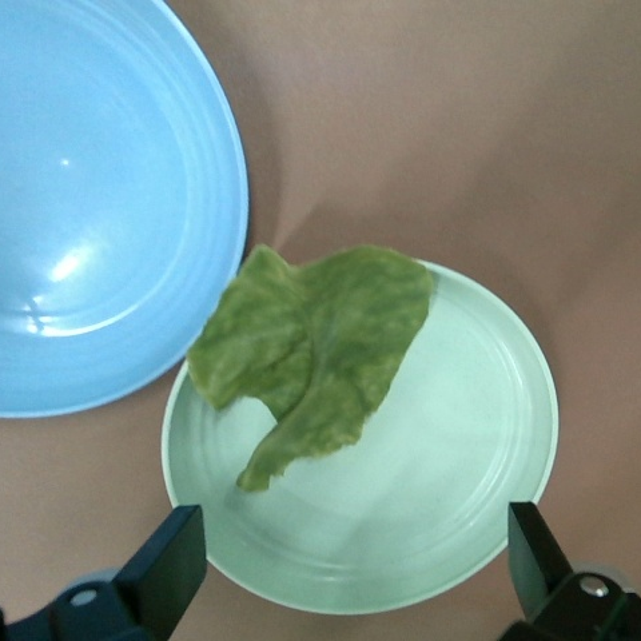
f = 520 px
How far are the tips of the gripper jaws from the crinkled green leaf? Give it in centimetres. Round it. Reply in plain English. I estimate 10 cm.
